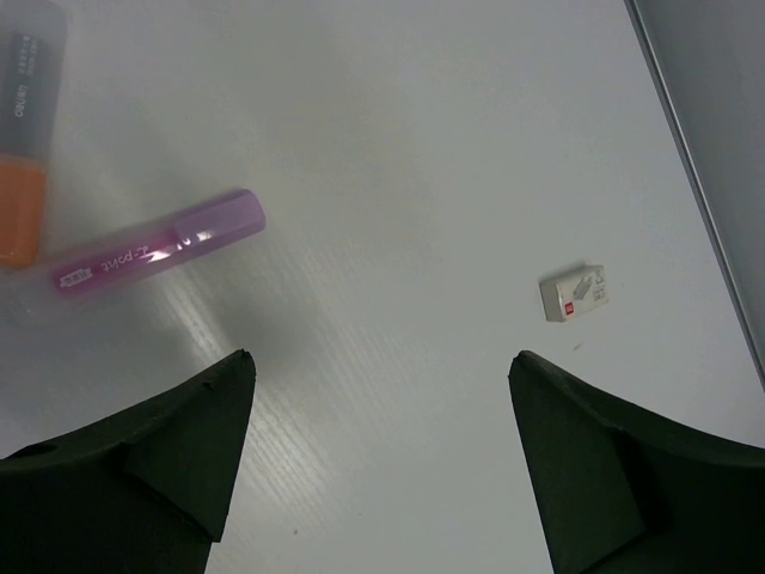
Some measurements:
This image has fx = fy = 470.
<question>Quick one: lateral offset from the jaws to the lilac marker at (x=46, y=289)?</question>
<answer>Left by 146 mm</answer>
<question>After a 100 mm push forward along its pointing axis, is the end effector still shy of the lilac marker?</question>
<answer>Nope</answer>
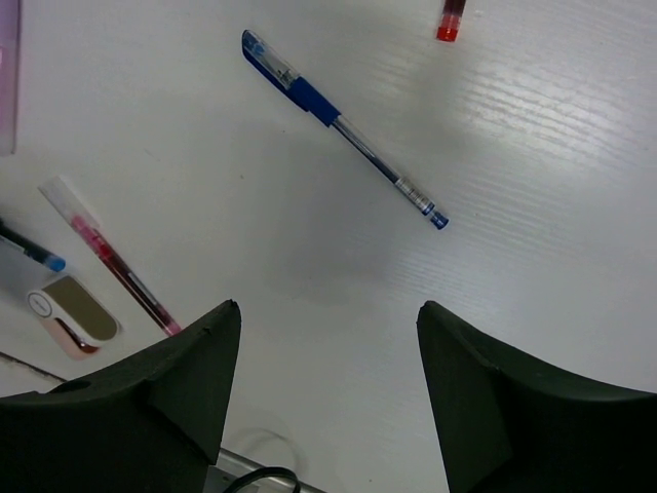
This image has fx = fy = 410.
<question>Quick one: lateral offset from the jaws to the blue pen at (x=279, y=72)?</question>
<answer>Left by 26 mm</answer>
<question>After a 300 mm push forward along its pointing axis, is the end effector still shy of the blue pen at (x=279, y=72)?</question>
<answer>Nope</answer>
